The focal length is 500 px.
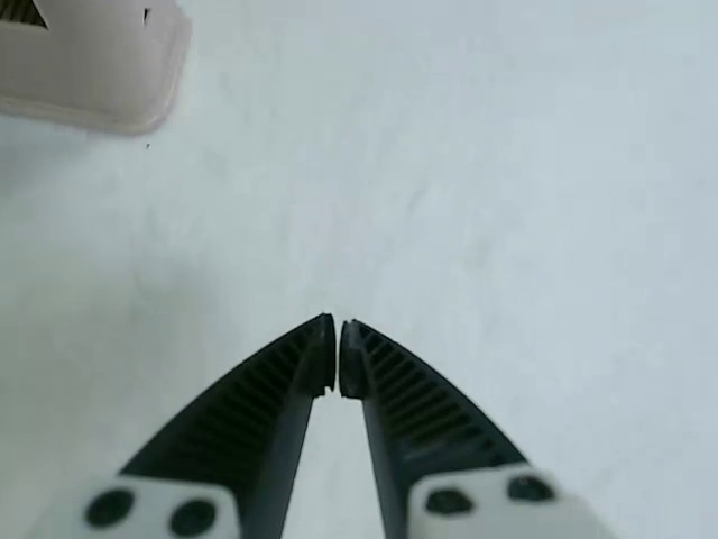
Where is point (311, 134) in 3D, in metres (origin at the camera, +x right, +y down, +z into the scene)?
(-0.028, -0.066, 0.246)

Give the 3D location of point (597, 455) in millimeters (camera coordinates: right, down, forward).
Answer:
(102, 83, 227)

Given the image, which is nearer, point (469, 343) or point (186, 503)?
point (186, 503)

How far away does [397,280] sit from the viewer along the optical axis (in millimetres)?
233

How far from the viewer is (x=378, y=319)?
22.6cm

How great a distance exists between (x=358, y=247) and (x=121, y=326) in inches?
4.12

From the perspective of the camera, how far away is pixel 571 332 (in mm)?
241

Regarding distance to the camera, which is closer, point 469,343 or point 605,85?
point 469,343

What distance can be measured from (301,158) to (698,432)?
0.747 ft

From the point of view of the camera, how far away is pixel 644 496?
22.5cm

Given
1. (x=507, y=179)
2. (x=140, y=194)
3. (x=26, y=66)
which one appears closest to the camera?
(x=26, y=66)

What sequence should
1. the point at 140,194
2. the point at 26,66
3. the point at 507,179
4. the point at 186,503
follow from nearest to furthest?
1. the point at 186,503
2. the point at 26,66
3. the point at 140,194
4. the point at 507,179

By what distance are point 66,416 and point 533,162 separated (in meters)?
0.241

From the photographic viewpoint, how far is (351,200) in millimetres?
240

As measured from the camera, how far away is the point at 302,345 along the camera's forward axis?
0.128 metres

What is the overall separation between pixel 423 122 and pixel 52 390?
0.666 feet

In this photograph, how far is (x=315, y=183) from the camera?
9.41 inches

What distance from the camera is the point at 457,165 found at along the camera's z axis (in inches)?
10.06

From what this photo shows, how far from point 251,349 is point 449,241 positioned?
0.104 meters

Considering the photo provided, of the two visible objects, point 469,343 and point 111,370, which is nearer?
point 111,370

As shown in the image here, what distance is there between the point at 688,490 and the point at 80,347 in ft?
0.884

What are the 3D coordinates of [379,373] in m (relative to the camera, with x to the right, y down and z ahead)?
(0.003, 0.023, 0.114)

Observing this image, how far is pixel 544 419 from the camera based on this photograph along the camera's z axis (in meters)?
0.227
